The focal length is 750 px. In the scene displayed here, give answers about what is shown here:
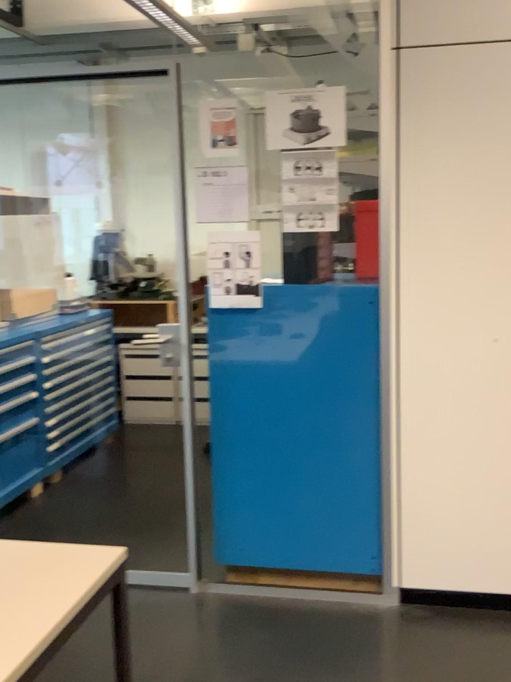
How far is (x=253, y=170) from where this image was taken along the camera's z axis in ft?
9.25

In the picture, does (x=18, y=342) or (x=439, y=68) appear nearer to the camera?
(x=439, y=68)

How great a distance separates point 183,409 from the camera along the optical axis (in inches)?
117

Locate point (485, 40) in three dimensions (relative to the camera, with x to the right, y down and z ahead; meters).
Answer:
(0.80, -1.05, 2.56)

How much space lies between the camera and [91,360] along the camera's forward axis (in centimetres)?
504

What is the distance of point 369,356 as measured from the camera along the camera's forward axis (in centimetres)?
286

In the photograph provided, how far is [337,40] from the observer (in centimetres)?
334

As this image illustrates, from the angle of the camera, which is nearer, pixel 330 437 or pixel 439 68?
pixel 439 68

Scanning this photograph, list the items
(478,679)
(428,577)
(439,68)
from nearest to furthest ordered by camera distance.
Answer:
(478,679)
(439,68)
(428,577)

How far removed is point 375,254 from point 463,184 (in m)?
0.40

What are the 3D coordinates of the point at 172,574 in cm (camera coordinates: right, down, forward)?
(-35, 99, 321)

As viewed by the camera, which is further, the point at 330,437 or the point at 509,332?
the point at 330,437

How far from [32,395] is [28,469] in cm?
41

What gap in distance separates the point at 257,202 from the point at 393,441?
3.45ft

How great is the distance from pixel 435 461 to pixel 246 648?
962 millimetres

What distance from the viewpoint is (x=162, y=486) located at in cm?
417

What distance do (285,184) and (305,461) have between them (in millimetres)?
1084

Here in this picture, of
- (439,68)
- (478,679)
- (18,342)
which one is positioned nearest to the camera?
(478,679)

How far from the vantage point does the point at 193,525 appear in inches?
122

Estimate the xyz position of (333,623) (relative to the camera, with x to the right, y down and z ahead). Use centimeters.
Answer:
(29, 105, 280)

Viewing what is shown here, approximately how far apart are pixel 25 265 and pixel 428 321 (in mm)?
1643

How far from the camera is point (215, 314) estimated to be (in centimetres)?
296

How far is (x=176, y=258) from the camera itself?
2922mm
